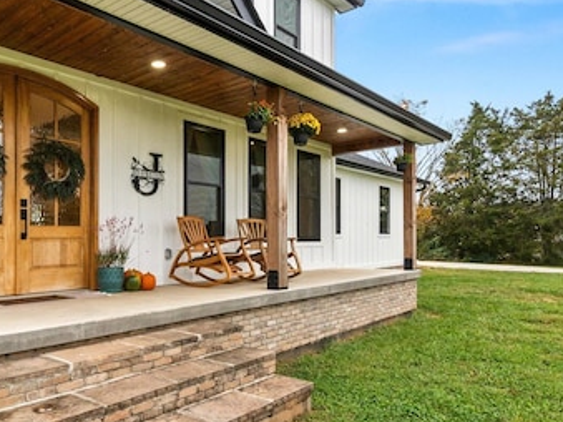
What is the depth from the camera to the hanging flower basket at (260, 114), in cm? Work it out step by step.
Edge pixels: (259, 100), (259, 133)
True size across the view ≈ 32.9 cm
Size in pixels = 133 - 100 = 33 px
Focal length ≈ 470 px
Distance = focal length × true size / size in pixels = 470 × 32.9 / 33 = 468.6 cm
